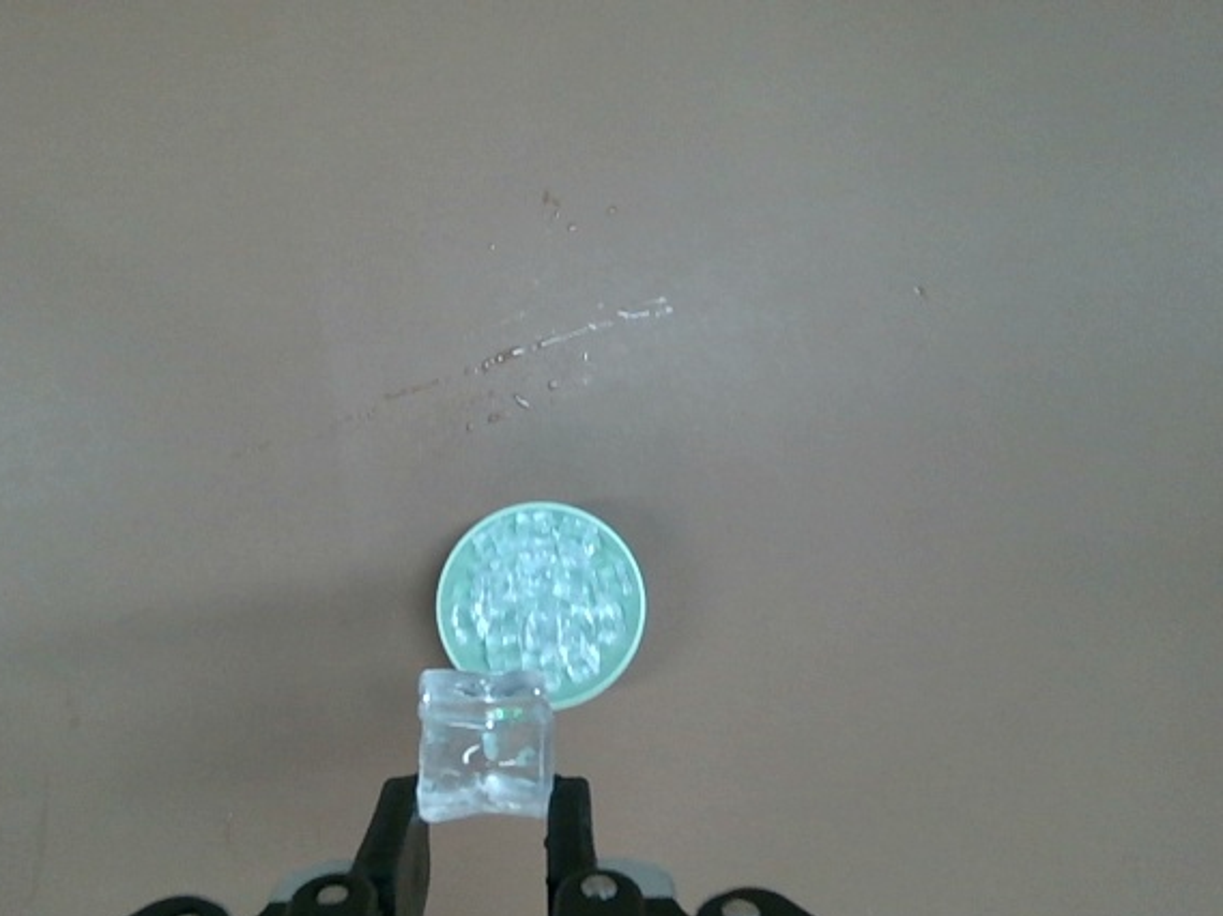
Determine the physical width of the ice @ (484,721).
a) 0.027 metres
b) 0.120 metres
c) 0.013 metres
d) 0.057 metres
a
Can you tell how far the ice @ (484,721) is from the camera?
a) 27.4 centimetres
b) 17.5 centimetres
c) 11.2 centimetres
b
